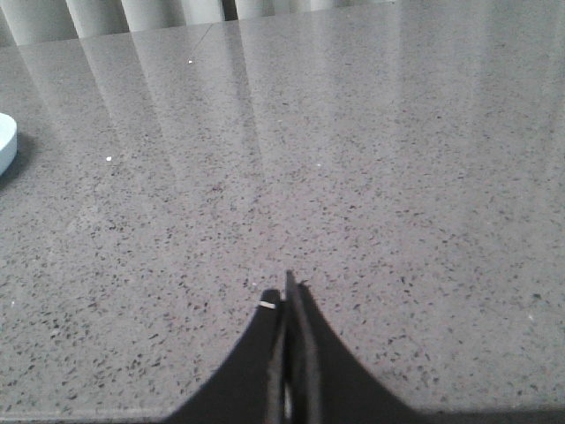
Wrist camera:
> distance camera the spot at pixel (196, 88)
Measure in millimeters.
Roughly 436mm from the viewpoint.
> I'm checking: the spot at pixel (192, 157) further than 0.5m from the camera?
No.
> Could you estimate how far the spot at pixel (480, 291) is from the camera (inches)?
I'd estimate 7.1in.
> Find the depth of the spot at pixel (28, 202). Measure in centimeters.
It's 28.6cm away.
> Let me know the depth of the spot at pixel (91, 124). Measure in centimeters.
I'd estimate 38.9cm.
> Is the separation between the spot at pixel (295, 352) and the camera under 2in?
No.
